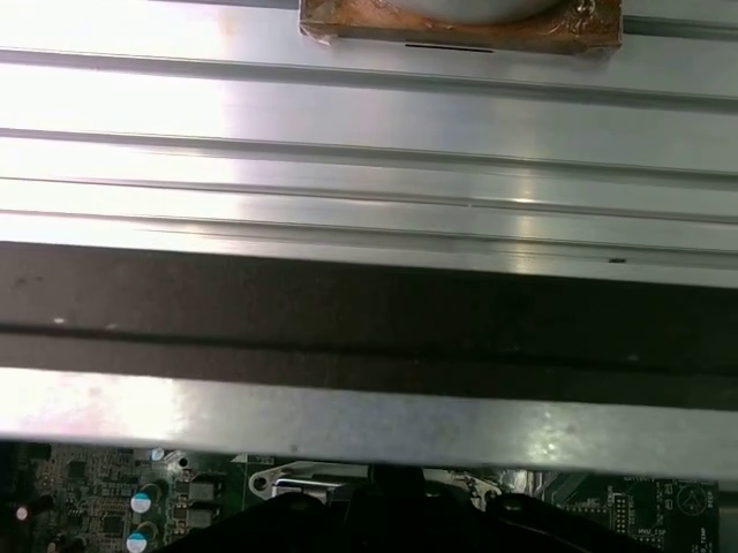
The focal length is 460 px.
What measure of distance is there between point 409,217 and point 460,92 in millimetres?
68

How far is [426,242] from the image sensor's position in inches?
8.90

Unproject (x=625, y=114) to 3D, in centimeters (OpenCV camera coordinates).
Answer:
(13.2, -8.5, 23.1)

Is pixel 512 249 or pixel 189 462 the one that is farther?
pixel 512 249

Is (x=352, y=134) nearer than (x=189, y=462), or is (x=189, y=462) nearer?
(x=189, y=462)

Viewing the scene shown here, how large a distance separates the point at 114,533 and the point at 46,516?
0.093 ft

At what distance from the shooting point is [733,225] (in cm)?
23.1

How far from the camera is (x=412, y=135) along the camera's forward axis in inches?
8.93

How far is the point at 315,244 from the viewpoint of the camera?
0.739 ft

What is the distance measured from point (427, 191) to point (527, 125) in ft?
0.201

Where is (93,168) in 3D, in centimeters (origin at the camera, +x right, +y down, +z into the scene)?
(-13.4, -5.5, 22.3)

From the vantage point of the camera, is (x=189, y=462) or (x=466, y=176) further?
(x=466, y=176)

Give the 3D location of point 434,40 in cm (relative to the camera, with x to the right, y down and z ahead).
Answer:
(3.4, -12.0, 22.6)

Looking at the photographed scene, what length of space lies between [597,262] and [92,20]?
0.912 feet

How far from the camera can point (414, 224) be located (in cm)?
22.6

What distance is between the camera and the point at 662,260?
22.7cm

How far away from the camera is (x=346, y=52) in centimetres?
22.6

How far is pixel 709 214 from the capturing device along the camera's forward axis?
0.230m

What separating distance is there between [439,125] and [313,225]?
8.0 cm

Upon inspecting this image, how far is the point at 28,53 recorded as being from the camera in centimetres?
22.3

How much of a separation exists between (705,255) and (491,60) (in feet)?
0.478
